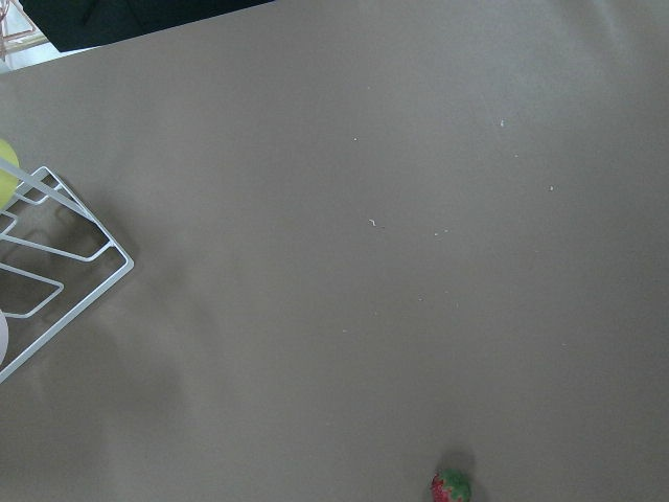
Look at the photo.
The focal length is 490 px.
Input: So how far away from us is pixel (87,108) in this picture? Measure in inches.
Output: ~19.2 inches
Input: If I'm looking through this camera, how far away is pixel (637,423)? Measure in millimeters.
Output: ~417 millimeters
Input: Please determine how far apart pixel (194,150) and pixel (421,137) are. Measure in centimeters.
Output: ~22.3 centimeters
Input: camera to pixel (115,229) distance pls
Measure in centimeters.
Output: ~45.8 centimeters
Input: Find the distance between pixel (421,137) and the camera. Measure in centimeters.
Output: ~47.8 centimeters
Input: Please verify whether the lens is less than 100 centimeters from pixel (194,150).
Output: Yes
